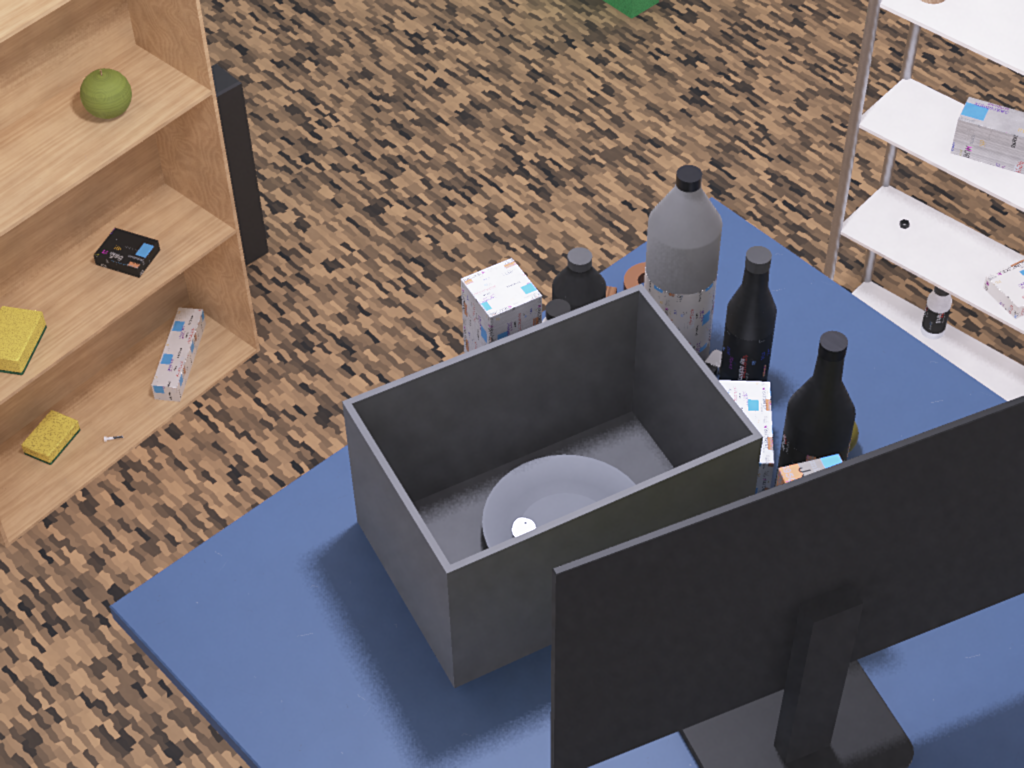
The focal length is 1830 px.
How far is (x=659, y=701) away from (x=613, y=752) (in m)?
0.08

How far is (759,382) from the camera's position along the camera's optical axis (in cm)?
220.0

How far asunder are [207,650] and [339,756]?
0.21 meters

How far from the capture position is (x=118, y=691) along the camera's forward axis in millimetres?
2931

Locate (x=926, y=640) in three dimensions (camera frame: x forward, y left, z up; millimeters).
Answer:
(2054, -466, -288)

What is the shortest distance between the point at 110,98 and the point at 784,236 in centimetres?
139.2

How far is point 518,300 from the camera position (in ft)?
6.98

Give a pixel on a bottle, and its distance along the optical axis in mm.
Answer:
[750, 322], 2180 mm

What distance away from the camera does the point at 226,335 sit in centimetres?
342.8

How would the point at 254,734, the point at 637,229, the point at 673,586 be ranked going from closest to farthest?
the point at 673,586 < the point at 254,734 < the point at 637,229

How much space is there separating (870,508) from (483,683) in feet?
1.78

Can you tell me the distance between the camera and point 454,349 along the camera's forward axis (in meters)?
3.41

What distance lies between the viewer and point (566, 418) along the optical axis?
2.22m

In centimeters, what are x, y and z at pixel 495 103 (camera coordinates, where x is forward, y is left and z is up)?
(386.7, 3.5, 59.4)

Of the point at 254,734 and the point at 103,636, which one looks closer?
the point at 254,734

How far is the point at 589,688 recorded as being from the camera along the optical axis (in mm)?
1705

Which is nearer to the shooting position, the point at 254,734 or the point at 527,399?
the point at 254,734

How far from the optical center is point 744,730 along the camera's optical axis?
197.0 cm
